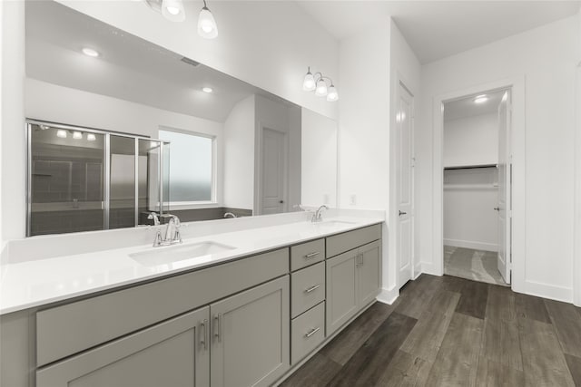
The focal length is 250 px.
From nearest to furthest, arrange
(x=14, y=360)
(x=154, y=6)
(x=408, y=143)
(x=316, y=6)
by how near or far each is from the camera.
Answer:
(x=14, y=360) < (x=154, y=6) < (x=316, y=6) < (x=408, y=143)

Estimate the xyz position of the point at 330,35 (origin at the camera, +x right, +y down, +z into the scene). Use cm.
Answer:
(45, -178, 278)

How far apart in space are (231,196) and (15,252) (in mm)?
1083

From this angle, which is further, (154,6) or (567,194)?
(567,194)

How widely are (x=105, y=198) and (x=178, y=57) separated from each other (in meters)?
0.93

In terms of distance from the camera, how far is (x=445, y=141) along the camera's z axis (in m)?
4.83

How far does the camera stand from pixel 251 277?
49.0 inches

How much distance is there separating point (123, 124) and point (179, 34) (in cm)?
65

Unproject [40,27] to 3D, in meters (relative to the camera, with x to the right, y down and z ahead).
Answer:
(-1.11, -0.74, 1.10)

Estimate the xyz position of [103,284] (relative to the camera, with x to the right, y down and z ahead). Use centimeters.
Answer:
(-61, 29, 80)

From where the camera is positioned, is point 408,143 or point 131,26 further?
point 408,143

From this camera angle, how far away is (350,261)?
2.04 metres

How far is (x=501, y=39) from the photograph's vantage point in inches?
114

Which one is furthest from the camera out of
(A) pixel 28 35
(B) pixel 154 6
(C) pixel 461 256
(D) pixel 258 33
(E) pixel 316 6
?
(C) pixel 461 256

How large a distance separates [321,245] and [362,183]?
47.7 inches

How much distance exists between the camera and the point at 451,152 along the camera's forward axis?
4.74 m

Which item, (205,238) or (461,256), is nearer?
(205,238)

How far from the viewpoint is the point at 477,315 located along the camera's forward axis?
2258 mm

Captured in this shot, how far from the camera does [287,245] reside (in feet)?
4.71

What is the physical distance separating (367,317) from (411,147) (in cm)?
210

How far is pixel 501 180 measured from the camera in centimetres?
322

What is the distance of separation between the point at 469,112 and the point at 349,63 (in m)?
2.95

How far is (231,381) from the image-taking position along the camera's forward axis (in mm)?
1153
